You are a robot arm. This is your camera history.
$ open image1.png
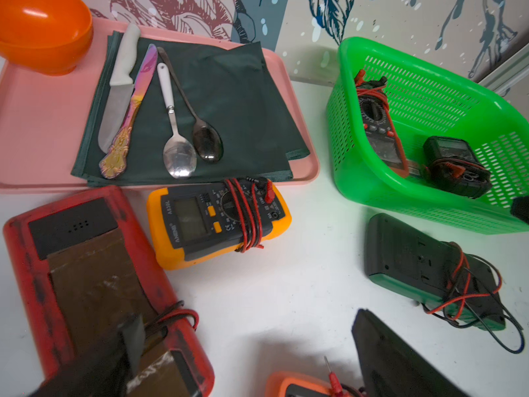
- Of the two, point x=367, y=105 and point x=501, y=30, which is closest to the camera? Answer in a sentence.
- Of point x=367, y=105 and point x=501, y=30, the lower depth value goes to point x=367, y=105.
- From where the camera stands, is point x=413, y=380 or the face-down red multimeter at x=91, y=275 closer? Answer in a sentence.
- Between point x=413, y=380 and the face-down red multimeter at x=91, y=275, the one closer to the camera is point x=413, y=380.
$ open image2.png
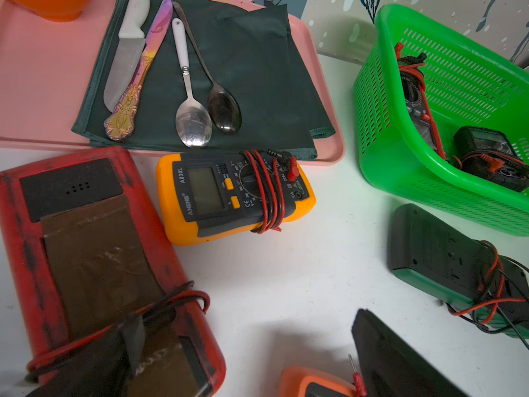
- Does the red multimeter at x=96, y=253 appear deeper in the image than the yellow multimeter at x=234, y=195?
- No
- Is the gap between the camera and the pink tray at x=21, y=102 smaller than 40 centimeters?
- Yes
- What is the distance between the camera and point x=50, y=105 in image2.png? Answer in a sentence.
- Along the camera's viewing axis, point x=50, y=105 in image2.png is 19.3 centimeters out.
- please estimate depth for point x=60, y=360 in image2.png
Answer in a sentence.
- The camera is separated from point x=60, y=360 in image2.png by 10.9 centimeters.
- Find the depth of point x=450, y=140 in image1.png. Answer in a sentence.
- Judging by eye, point x=450, y=140 in image1.png is 41.9 centimeters from the camera.
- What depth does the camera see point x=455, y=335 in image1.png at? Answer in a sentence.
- Looking through the camera, point x=455, y=335 in image1.png is about 29.8 centimeters away.
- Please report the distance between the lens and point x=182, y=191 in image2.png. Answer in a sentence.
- In camera coordinates, point x=182, y=191 in image2.png has a depth of 16.5 centimeters.
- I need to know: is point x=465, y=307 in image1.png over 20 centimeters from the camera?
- Yes
